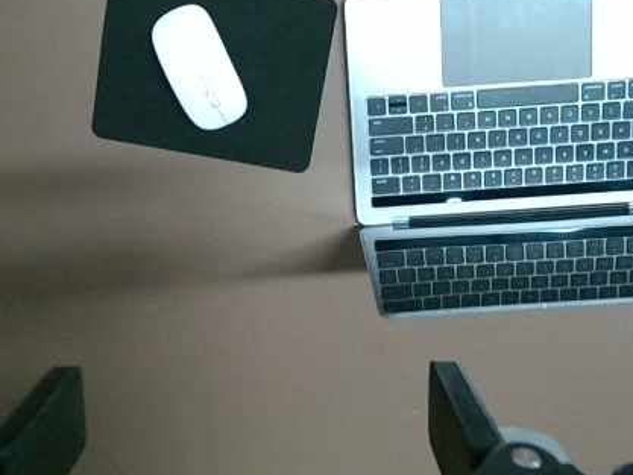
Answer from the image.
Compute the lateral displacement of the laptop at (x=515, y=110) from the center of the fingertips. In centimetres, please. No need to be exact.
Answer: right by 21 cm
What is the forward (approach-axis) distance from the jaw tips to the laptop at (x=515, y=110) (centimetres)? No need to be exact.
Answer: 37 cm
Up-down offset from the TCP line to the laptop at (x=515, y=110), per the wrist camera (centimetres)? No need to be exact.
Answer: up by 7 cm
